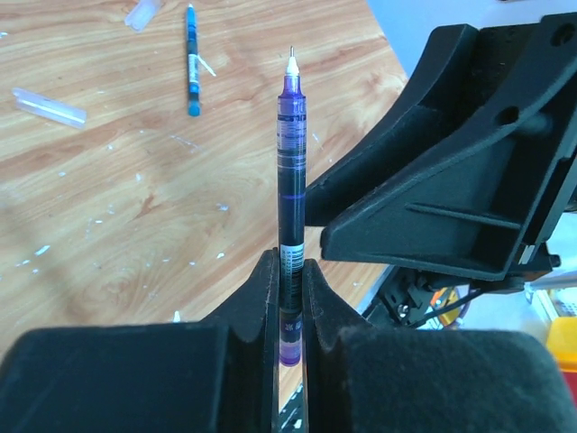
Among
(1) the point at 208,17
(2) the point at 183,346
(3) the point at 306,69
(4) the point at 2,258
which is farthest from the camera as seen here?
(3) the point at 306,69

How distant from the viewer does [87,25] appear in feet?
0.911

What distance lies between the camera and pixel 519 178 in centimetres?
13.8

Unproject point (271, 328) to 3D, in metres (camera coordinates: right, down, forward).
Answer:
(-0.005, 0.023, 0.075)

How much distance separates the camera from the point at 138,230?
0.263 meters

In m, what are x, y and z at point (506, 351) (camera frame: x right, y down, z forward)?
(0.020, 0.012, 0.032)

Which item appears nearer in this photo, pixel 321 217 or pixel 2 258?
pixel 321 217

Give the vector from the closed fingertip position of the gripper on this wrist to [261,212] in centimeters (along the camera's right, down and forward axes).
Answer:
(-3.0, -2.5, 18.8)

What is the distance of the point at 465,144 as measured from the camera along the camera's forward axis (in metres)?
0.126

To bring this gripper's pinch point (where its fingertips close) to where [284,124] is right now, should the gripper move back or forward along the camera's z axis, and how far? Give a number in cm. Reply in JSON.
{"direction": "back", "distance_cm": 3.8}

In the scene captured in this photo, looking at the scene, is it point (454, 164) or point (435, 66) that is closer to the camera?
point (454, 164)

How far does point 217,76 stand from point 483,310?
0.517 metres

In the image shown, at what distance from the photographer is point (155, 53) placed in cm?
31.0

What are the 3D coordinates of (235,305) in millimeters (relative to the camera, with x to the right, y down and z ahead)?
(-15, 22, 91)

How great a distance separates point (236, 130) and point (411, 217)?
0.815 ft

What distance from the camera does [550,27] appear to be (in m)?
0.124

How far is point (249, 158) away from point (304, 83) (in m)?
0.144

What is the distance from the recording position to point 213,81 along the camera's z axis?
0.341 meters

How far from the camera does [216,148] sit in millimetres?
325

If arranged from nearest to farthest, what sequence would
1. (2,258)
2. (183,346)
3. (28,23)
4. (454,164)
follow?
(183,346) < (454,164) < (2,258) < (28,23)

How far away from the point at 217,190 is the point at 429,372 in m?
0.297

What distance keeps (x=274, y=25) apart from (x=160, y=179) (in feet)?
0.839

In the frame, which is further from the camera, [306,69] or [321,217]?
[306,69]

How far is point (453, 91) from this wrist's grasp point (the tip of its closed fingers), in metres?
0.108

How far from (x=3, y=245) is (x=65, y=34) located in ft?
0.545

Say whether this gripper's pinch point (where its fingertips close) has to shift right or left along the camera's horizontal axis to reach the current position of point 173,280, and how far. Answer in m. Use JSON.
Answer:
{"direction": "left", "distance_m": 0.092}

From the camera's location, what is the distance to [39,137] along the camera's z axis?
0.780 feet
